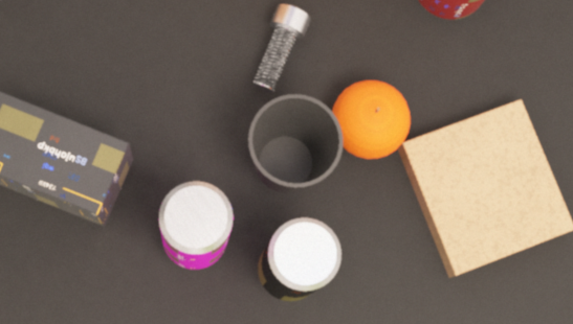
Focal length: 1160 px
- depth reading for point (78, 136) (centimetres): 90
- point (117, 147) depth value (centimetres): 90
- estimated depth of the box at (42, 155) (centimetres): 89
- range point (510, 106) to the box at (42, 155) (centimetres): 39
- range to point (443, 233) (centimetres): 96
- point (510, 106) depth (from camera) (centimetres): 98
